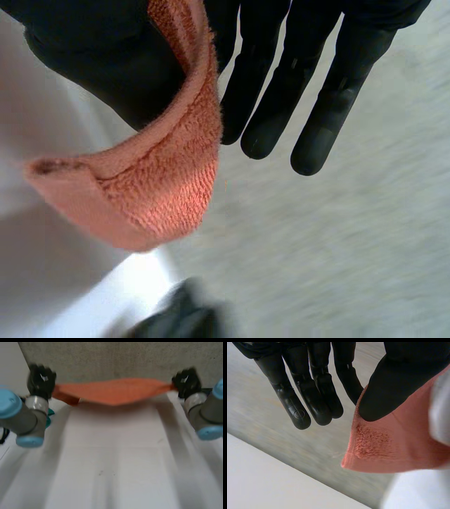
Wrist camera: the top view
Estimate the camera's range to the dark cloth near <176, 317>. -> 22.2 cm.
Estimate the camera's range to the spot at pixel <407, 319>. -> 49.5 cm.
Estimate the camera's range to the spot at pixel <109, 277>. -> 35.5 cm.
Estimate the camera's range to the spot at pixel <300, 215>. -> 51.2 cm.
Estimate the camera's range to the spot at pixel <45, 98>. -> 42.0 cm.
Estimate the camera's range to the spot at pixel <27, 318>. -> 23.4 cm.
